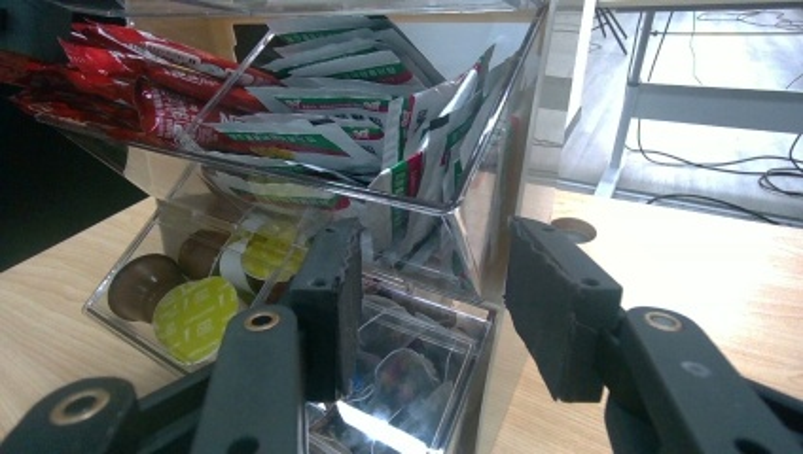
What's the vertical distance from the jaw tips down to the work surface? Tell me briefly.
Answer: I'd estimate 19.5 cm.
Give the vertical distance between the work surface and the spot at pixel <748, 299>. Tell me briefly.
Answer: Its height is 0.0 cm.
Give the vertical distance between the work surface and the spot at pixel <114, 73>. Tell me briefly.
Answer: Its height is 23.1 cm.
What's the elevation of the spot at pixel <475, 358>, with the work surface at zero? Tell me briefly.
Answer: It's 10.9 cm up.
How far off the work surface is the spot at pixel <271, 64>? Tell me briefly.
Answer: It's 22.2 cm up.
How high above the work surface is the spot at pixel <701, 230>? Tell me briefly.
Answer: Its height is 0.0 cm.
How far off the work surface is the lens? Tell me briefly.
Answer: The camera is at 26.4 cm.
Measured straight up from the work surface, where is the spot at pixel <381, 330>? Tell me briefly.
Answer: It's 7.8 cm up.
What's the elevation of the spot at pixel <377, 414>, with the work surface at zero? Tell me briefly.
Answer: Its height is 6.5 cm.
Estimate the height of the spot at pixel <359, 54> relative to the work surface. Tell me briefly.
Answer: Its height is 22.6 cm.
